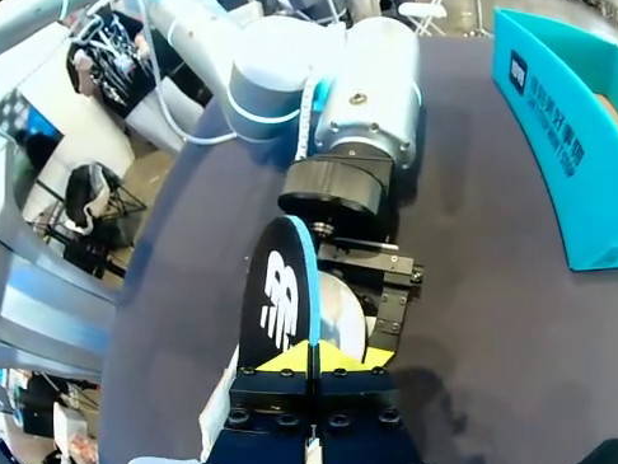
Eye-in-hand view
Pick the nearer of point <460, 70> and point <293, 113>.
Point <293, 113>
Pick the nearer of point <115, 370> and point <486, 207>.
Point <486, 207>
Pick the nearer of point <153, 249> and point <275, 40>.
Point <275, 40>
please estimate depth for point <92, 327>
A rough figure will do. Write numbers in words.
Fifty-one centimetres
